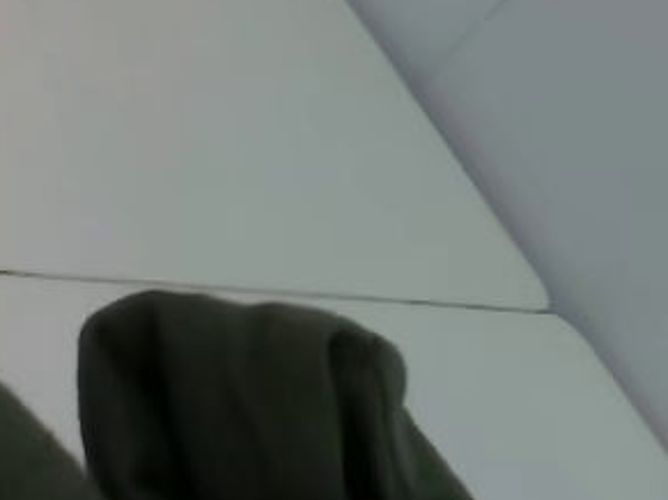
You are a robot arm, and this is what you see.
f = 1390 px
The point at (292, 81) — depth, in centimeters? roughly 87.9 cm
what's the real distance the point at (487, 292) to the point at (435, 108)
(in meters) roughly 0.196 m
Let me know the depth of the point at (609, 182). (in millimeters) roughly 922 mm
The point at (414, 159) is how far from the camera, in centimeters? roughly 93.0 cm
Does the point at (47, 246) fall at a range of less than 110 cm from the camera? yes
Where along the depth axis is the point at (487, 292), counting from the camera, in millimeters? roughly 862 mm
